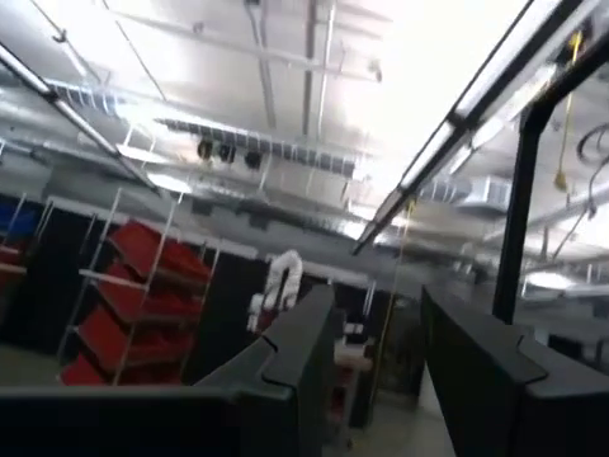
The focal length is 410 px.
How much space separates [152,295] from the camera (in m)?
2.564

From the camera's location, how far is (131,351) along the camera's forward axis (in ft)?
8.154

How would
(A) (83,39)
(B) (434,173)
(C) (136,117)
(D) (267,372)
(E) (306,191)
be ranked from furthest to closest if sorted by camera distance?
(E) (306,191), (C) (136,117), (A) (83,39), (B) (434,173), (D) (267,372)

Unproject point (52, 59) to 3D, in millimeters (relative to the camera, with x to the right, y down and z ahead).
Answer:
(-1972, -1334, 3433)

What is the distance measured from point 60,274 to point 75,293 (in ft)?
0.720

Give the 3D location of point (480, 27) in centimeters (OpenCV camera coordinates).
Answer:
(90.9, -104.2, 204.1)

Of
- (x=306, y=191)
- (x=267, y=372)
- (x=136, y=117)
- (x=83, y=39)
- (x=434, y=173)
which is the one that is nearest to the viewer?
(x=267, y=372)

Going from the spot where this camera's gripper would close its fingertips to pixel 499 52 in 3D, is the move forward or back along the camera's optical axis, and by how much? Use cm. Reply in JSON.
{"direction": "forward", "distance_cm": 144.5}

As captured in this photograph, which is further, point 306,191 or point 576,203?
point 306,191

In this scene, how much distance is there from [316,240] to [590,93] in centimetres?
298.3

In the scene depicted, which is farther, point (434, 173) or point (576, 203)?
point (576, 203)

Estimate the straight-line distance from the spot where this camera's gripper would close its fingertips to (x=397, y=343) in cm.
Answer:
458.2

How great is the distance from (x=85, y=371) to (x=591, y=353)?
15.076ft

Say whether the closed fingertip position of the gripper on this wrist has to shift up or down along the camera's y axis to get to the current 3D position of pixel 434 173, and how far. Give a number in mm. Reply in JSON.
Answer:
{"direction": "up", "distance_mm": 367}

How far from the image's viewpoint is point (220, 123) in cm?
351.4

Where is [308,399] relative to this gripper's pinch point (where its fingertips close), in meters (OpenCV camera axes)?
(-0.020, 0.009, -0.038)

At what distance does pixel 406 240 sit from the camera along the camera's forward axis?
4520 millimetres

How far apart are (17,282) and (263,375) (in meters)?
3.720

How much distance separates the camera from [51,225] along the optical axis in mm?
3860

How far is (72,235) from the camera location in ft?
12.600

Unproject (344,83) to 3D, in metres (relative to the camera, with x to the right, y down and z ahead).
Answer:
(0.276, -0.987, 2.785)

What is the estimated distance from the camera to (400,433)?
357.5cm

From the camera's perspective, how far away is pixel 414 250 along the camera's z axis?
15.253ft

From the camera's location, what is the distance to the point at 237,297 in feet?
12.150

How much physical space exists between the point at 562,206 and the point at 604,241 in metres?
0.925

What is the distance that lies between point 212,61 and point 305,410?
10.539 ft
